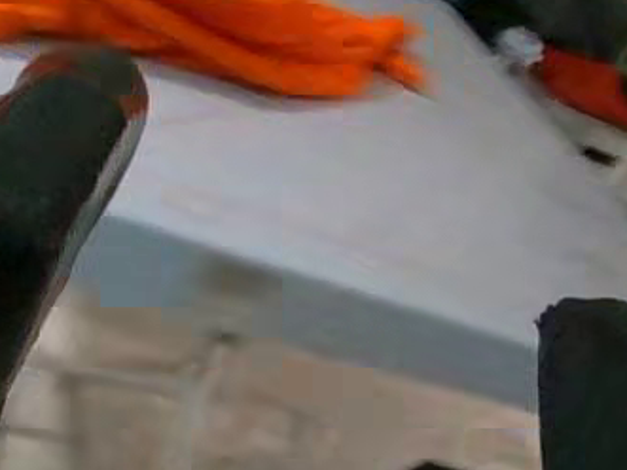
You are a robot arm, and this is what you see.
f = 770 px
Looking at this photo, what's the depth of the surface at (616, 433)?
83 millimetres

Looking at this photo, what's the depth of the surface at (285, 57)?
388 millimetres

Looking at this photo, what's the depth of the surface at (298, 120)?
375 millimetres

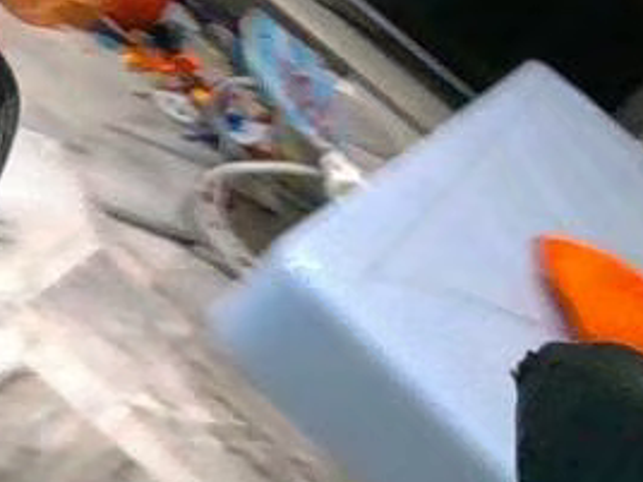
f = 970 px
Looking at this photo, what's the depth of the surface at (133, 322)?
1282 millimetres

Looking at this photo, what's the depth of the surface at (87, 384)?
1163 millimetres

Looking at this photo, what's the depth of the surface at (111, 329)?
1255 millimetres

